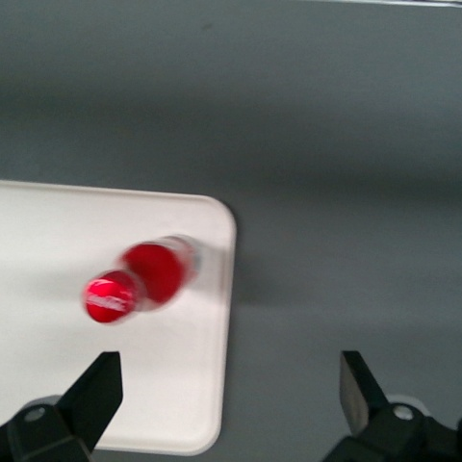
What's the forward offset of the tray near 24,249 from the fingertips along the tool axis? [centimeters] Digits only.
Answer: 22.4
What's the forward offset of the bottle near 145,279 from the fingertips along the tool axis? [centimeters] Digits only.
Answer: 10.0
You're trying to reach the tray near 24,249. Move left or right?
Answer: left
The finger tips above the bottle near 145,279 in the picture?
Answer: no
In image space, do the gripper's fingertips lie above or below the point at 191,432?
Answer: above
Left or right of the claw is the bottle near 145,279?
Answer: left
